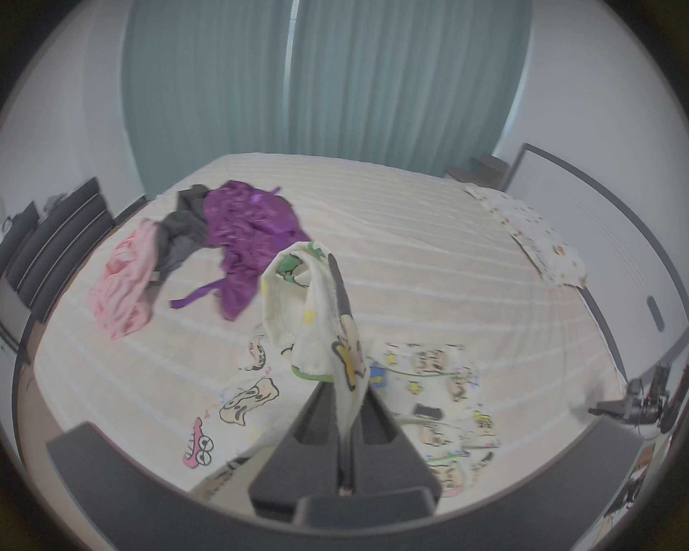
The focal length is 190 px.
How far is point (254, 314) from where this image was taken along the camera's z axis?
29.0 cm

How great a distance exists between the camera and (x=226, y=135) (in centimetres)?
104.2

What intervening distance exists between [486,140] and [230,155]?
1.930 m

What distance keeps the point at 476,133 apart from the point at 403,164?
69.4 cm

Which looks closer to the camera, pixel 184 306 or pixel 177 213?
pixel 184 306

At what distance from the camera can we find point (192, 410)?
171mm

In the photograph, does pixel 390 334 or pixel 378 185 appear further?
pixel 378 185

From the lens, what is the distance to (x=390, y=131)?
3.562ft

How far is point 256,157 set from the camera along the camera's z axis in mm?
930

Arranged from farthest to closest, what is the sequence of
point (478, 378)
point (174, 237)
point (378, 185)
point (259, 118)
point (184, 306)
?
point (259, 118)
point (378, 185)
point (174, 237)
point (184, 306)
point (478, 378)

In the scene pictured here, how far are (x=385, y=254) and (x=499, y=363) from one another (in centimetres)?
33.3

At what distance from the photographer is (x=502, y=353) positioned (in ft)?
0.908

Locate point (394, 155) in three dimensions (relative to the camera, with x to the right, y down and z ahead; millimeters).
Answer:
(378, -894, 1211)

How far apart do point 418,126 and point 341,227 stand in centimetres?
121.1

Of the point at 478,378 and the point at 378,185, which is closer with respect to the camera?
the point at 478,378

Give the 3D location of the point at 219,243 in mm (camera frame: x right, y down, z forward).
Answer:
(-235, -62, 313)

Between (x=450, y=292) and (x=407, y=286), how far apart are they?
10.5 centimetres

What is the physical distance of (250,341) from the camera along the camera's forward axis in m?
0.257

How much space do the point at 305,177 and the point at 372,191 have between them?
0.944 feet

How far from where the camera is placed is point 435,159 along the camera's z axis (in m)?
1.249

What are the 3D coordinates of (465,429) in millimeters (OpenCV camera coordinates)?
(169, 212, 180)

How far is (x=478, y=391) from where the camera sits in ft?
0.752

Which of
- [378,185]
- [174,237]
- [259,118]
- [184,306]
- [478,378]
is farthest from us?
[259,118]
